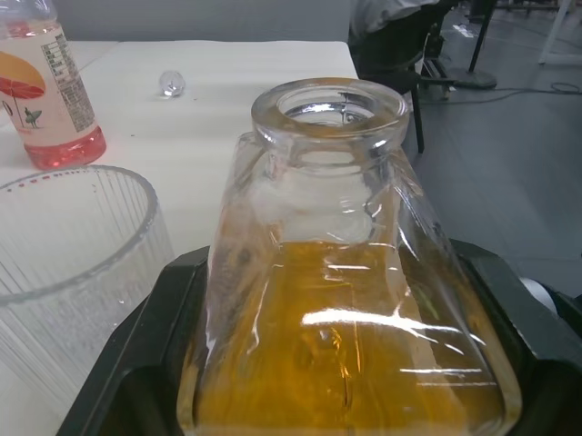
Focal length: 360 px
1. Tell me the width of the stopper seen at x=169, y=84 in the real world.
roughly 3.1 cm
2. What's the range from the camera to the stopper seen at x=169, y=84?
roughly 44.1 cm
